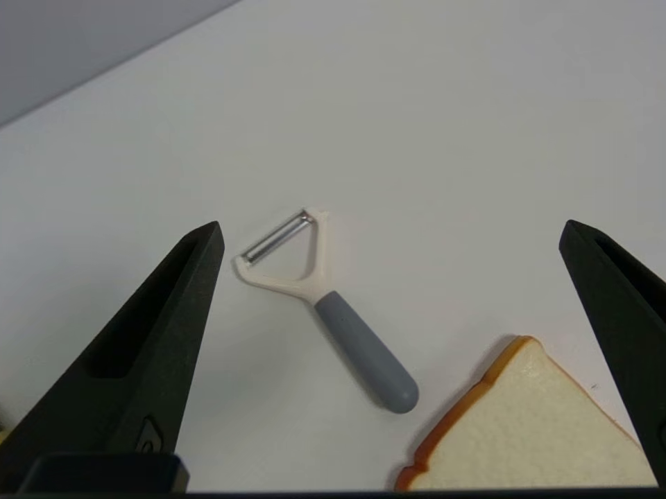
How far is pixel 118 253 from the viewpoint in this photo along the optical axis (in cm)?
31.6

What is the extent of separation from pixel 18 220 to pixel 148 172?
94 mm

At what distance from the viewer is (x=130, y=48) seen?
347mm

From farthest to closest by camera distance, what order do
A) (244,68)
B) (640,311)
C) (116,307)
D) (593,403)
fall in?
(244,68)
(116,307)
(593,403)
(640,311)

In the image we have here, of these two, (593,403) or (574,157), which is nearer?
(593,403)

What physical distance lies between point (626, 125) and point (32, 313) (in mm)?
440

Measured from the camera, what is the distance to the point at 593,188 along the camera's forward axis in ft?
1.011

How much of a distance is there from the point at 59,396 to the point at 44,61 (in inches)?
12.98

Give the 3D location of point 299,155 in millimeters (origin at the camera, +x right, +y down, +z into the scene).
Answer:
(-24, -68, 327)

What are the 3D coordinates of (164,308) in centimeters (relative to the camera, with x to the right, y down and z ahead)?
(-3.2, 1.1, 8.8)

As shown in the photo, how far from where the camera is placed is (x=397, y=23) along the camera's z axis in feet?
1.157

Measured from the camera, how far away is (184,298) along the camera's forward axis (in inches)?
3.61

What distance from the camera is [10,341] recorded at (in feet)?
0.998

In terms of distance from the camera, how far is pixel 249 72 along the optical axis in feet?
1.142

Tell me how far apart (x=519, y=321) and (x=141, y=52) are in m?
0.343

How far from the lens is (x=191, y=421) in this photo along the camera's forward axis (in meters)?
0.284

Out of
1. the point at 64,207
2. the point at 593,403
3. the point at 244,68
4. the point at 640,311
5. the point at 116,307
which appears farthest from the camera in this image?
the point at 244,68

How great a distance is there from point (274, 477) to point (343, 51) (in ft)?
1.003

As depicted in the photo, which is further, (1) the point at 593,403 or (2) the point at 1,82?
(2) the point at 1,82

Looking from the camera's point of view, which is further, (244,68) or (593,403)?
(244,68)

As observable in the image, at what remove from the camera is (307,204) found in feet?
1.040

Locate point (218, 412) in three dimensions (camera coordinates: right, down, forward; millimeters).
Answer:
(-71, 103, 284)

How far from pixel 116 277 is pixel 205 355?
8.2cm
